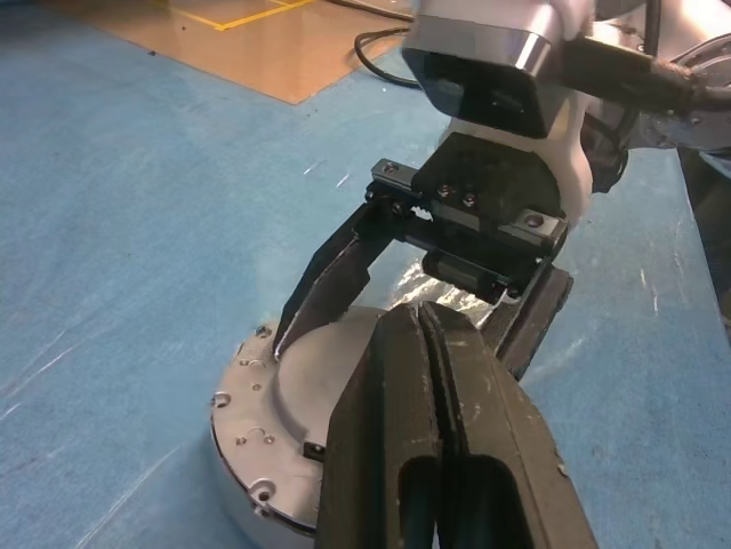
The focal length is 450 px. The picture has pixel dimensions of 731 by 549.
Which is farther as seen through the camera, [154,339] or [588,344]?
[588,344]

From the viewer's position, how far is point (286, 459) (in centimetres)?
12.6

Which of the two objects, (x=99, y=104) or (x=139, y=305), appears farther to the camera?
(x=99, y=104)

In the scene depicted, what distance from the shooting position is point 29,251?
221mm

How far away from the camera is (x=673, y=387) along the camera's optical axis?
0.230 metres

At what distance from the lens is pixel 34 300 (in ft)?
0.658

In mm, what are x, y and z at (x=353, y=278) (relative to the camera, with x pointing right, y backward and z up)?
(-6, -169, 0)

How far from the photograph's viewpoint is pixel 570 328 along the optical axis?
0.248m

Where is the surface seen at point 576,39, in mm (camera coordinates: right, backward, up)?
(50, -107, 58)

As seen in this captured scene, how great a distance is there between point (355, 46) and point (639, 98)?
441mm

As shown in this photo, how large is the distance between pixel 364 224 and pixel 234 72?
322mm

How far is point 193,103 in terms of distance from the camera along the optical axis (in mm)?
357

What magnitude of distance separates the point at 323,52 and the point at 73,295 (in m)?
0.391

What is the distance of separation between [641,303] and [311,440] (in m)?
0.240

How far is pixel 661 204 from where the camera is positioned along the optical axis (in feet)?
1.243

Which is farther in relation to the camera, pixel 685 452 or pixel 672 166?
pixel 672 166

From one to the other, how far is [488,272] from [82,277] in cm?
18.9

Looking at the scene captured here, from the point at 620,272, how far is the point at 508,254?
0.183 metres

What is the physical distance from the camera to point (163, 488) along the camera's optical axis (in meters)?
0.155

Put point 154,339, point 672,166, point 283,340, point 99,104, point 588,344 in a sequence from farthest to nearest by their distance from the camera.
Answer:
1. point 672,166
2. point 99,104
3. point 588,344
4. point 154,339
5. point 283,340

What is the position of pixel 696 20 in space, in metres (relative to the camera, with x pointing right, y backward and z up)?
(0.130, -0.175, 0.103)

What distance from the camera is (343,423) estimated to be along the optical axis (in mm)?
67

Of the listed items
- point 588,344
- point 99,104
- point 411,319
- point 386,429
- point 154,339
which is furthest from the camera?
point 99,104
